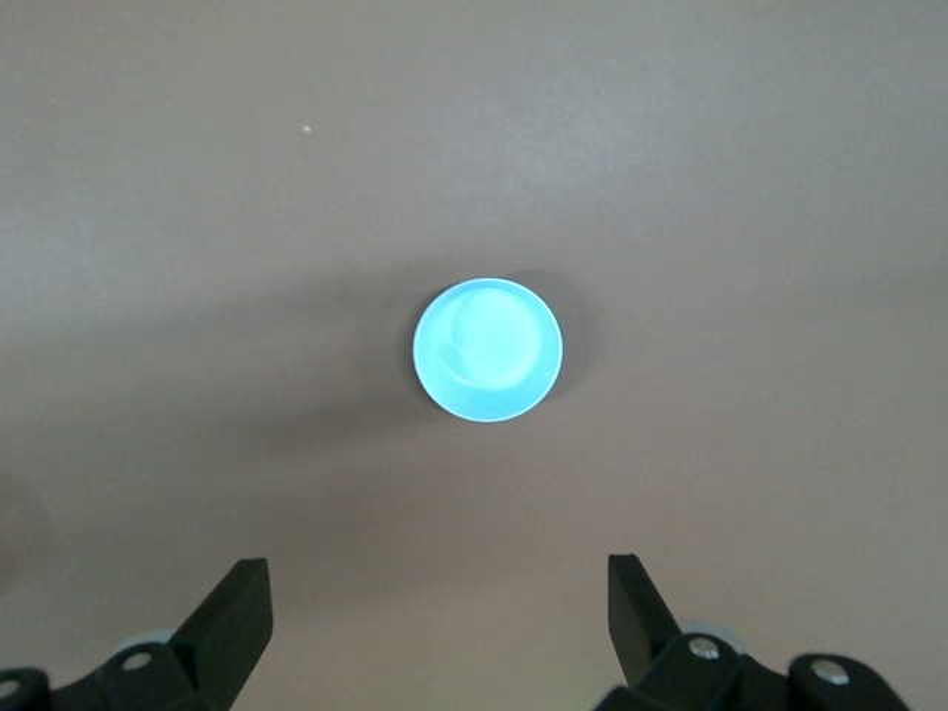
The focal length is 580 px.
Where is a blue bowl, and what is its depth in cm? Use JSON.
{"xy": [489, 341], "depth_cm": 50.3}
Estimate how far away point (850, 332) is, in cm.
50.6
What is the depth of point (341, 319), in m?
0.50
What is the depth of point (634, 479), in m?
0.54
